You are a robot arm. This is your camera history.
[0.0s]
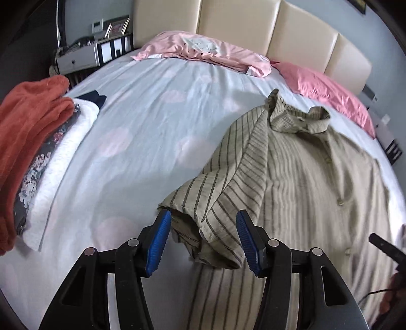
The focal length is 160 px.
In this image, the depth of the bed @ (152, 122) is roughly 282 millimeters.
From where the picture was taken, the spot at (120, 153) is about 229 millimeters away.
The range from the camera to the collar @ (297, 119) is 351 millimeters.
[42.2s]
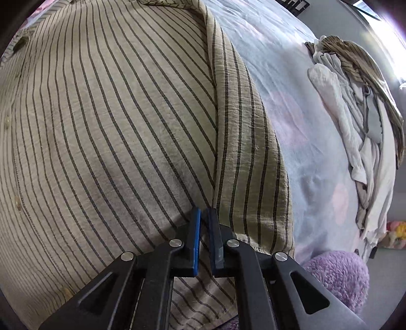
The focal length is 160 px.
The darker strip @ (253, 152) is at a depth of 118 millimeters.
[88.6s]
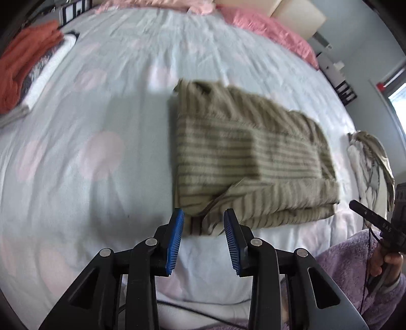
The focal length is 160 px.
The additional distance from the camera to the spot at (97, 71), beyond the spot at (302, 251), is 146 millimeters.
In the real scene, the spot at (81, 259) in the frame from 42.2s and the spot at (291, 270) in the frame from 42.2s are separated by 149 millimeters, point to point.
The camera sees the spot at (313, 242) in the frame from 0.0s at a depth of 167 millimeters.
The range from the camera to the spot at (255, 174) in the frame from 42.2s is 117 millimeters.
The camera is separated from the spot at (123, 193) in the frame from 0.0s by 189 millimeters.
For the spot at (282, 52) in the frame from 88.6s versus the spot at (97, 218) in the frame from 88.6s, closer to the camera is the spot at (97, 218) in the frame from 88.6s.
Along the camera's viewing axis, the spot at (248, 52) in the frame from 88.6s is 410 millimeters out.
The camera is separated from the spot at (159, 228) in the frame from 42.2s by 111 millimeters.
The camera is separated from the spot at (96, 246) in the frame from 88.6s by 130 millimeters.
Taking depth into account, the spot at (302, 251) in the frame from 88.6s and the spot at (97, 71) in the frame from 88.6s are 375 millimeters apart.
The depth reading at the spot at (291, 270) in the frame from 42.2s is 51 millimeters.
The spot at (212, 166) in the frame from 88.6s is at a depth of 170 millimeters.
